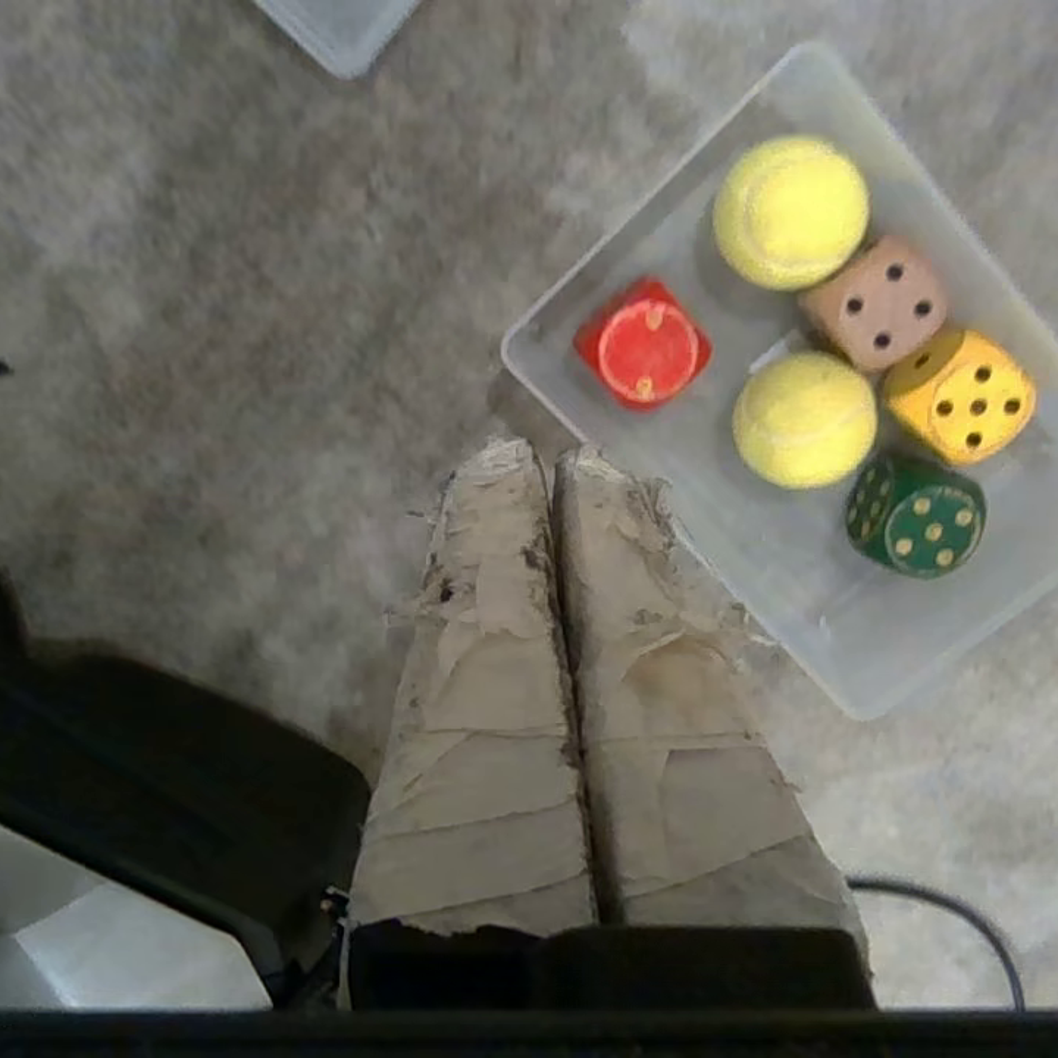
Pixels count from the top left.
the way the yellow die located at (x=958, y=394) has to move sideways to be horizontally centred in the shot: left.
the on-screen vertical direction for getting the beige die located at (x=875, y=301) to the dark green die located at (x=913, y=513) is down
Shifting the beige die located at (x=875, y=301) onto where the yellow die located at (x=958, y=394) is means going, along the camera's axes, 1.7in right, 1.5in down and 0.5in forward.
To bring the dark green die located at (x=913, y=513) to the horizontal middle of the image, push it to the left.
